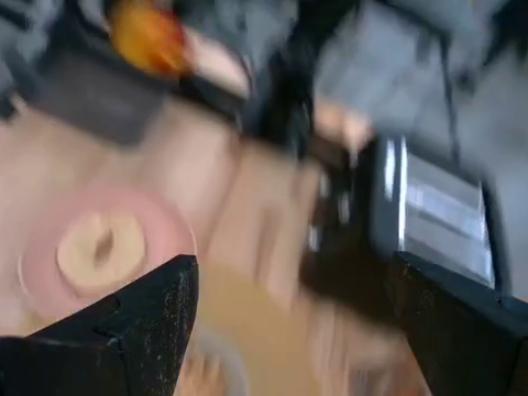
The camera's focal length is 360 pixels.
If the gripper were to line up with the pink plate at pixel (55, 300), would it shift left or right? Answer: left
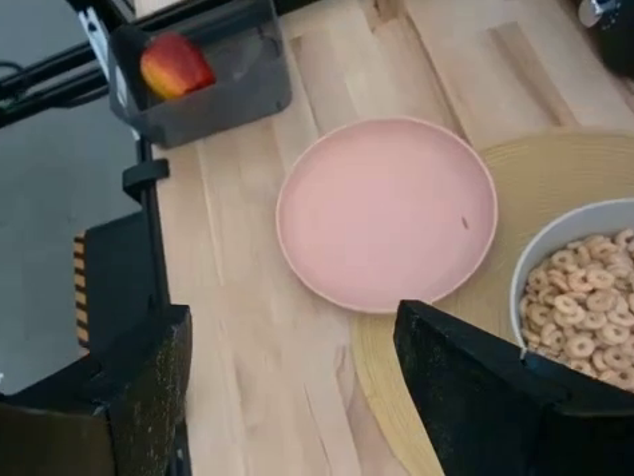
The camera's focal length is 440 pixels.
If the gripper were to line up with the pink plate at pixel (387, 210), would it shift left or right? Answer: right
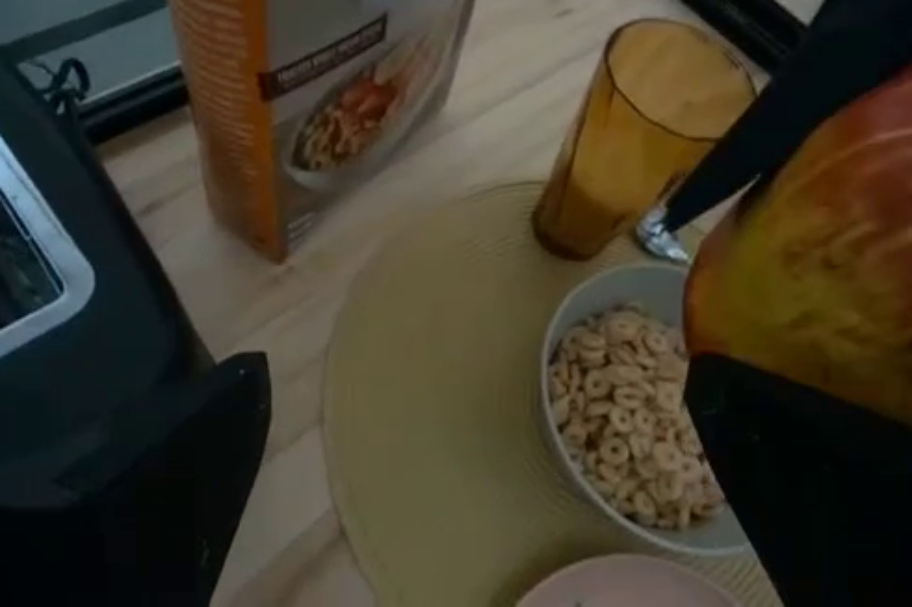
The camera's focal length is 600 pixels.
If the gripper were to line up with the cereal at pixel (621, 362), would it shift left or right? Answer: right
